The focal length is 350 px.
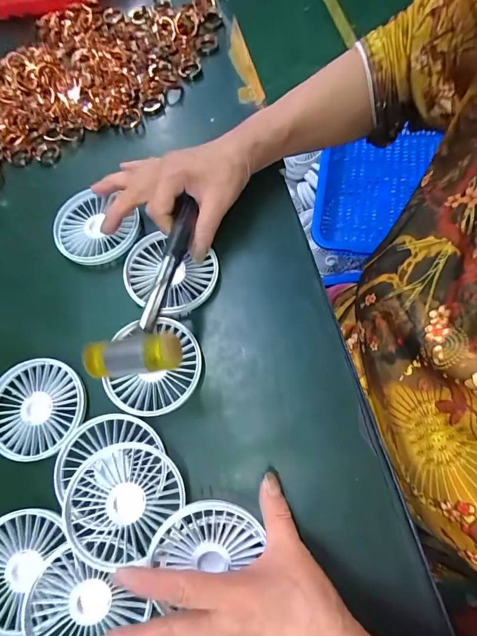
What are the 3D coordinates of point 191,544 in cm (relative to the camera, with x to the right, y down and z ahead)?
(-3.4, 16.7, 23.7)

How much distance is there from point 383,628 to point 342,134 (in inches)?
16.51

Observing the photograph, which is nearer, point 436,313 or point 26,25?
point 436,313

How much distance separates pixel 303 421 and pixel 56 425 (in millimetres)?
215

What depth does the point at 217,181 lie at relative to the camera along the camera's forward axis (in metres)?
0.319

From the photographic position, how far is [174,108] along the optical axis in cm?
43.8

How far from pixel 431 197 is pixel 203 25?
15.89 inches

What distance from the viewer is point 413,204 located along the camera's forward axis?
0.252 m

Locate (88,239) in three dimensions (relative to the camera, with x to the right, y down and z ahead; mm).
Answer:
(-151, -76, 360)

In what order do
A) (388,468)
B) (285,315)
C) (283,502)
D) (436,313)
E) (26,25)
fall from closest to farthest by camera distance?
(436,313) < (283,502) < (388,468) < (285,315) < (26,25)

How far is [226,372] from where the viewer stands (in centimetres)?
30.9

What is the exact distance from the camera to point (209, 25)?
46.4 centimetres

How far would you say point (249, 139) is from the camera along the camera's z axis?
12.94 inches

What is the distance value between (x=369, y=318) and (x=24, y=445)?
0.308m

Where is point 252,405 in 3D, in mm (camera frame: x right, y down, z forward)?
(12, 79, 298)

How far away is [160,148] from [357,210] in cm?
50.4

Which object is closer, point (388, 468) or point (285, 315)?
point (388, 468)

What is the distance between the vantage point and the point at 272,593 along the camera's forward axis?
198 mm

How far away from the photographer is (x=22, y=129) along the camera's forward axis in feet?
1.390

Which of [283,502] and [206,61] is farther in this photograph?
[206,61]

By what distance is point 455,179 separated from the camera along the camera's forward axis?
21.1 centimetres

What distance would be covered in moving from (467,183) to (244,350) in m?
0.199

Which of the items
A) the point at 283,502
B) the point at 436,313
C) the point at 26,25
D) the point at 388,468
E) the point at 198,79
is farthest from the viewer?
the point at 26,25
